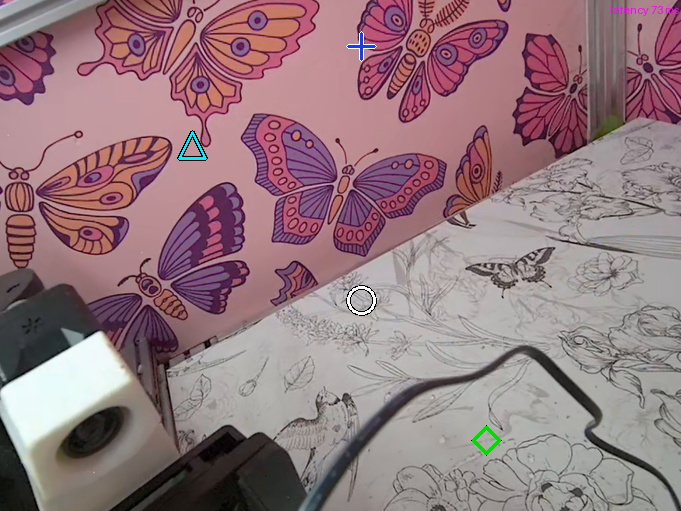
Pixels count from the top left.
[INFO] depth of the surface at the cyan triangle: 0.605 m.
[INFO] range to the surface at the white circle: 0.611 m.
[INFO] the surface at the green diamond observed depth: 0.423 m.
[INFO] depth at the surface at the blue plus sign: 0.645 m.
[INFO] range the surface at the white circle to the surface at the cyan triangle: 0.266 m.
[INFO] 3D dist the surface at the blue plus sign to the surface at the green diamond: 0.446 m.
